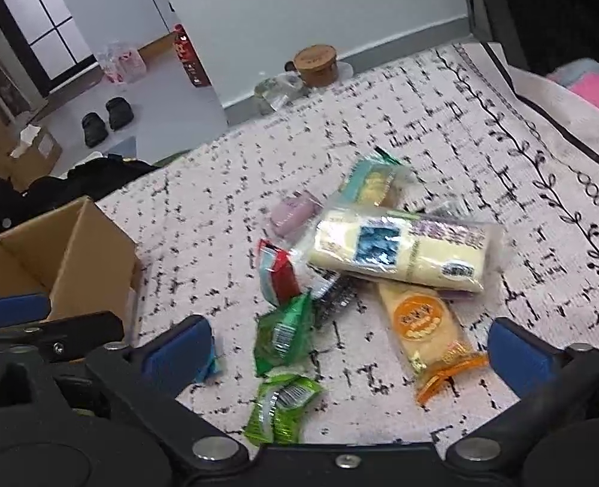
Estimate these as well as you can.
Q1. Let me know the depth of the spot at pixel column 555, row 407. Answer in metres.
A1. The spot at pixel column 555, row 407 sits about 0.06 m away.

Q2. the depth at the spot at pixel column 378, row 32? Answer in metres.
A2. Estimated at 1.36 m.

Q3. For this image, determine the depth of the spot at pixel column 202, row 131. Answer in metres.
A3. 1.55 m or so.

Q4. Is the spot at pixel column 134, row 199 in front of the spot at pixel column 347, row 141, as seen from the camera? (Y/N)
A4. N

